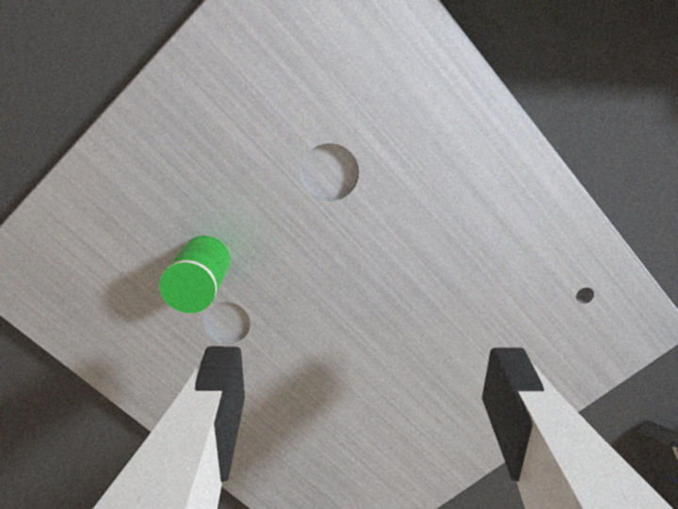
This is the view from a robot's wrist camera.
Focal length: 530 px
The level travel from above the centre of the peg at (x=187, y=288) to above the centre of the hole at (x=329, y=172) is 4.8 cm.
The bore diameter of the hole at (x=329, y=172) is 1.8 cm.
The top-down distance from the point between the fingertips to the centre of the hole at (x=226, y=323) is 4.4 cm.
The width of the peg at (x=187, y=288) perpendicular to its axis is 1.6 cm.
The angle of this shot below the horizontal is 69 deg.
